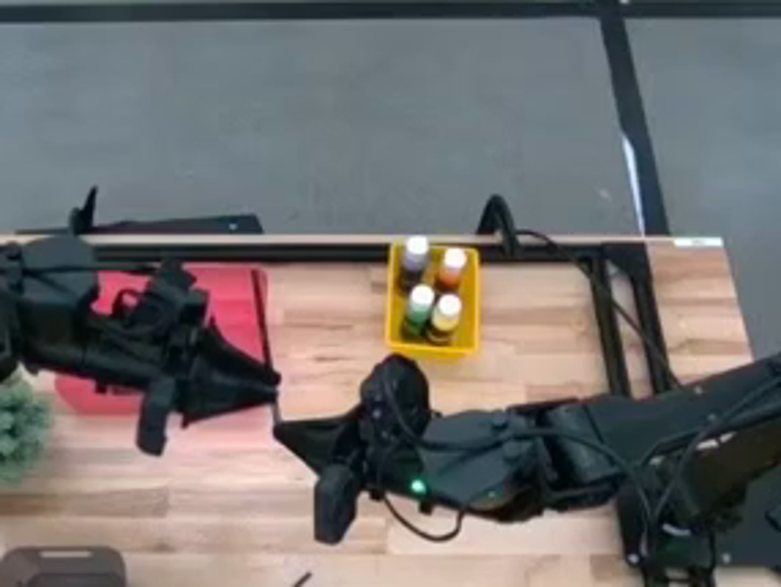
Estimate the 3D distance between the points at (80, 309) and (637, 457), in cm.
41.8
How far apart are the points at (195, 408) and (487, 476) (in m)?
0.240
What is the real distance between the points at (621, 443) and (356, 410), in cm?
20.1
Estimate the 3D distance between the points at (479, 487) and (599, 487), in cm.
11.1
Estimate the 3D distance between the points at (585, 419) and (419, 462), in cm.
12.5
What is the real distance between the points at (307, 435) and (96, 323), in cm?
19.3
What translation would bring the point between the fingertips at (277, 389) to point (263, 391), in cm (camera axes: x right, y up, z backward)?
-1.1, -0.2, 1.9
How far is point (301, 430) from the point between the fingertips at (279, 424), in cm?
3.0
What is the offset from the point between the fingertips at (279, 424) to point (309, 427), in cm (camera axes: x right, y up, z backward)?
2.4, -0.1, 2.3
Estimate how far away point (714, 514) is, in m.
0.886
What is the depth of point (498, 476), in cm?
56.9
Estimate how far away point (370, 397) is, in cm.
65.5
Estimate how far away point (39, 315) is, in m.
0.631
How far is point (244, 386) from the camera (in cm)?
69.1
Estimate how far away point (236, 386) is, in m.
0.688
